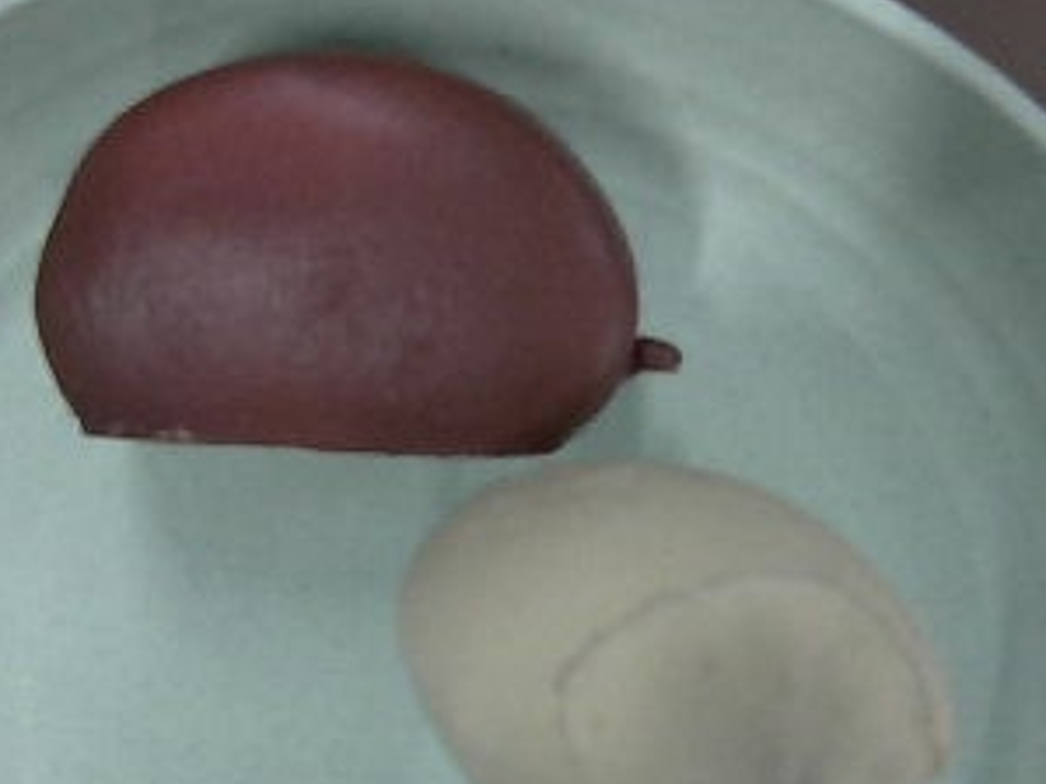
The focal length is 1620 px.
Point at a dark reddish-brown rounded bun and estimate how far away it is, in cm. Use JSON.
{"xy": [306, 250], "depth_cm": 16.2}
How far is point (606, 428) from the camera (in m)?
0.200
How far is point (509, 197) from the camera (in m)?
0.166
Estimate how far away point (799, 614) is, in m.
0.182
